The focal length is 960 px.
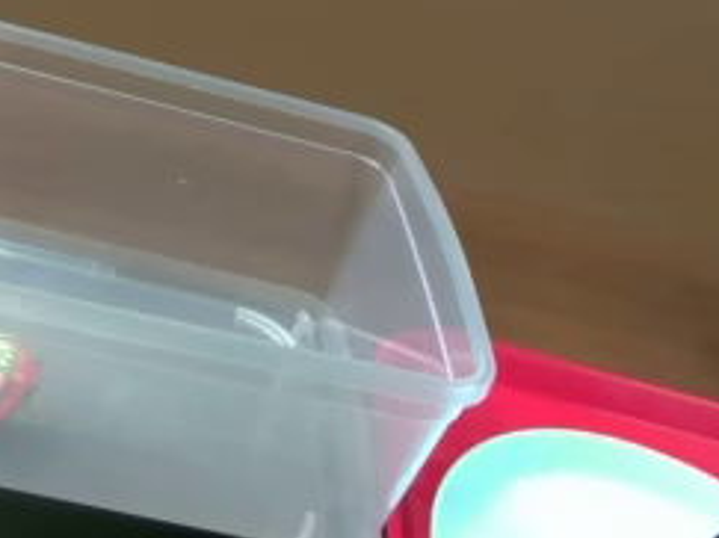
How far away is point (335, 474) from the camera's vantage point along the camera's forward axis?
27.9 cm

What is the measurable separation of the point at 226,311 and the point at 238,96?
9.9 centimetres

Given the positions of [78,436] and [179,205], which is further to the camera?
[179,205]

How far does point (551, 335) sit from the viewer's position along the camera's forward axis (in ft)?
1.742

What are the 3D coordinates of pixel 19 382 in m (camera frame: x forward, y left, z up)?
(0.249, 0.091, -0.031)

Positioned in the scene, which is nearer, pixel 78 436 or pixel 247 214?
pixel 78 436

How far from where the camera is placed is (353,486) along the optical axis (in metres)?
0.284

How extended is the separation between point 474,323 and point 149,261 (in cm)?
19.1

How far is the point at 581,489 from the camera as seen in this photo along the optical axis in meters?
0.406

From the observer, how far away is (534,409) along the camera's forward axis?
45.9 cm

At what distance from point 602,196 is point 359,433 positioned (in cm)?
44.8

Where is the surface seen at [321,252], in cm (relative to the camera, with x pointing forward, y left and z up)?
(43.4, 1.9, 0.7)

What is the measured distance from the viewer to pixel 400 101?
0.620m

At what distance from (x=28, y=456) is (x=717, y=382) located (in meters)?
0.404

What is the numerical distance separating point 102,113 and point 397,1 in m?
0.254

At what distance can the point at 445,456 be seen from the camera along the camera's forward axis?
1.326ft

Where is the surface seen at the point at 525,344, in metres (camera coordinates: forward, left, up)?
(0.516, -0.084, -0.039)

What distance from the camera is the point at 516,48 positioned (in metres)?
0.611

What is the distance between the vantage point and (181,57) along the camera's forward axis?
1.919 feet

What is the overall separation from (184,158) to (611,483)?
0.731 feet
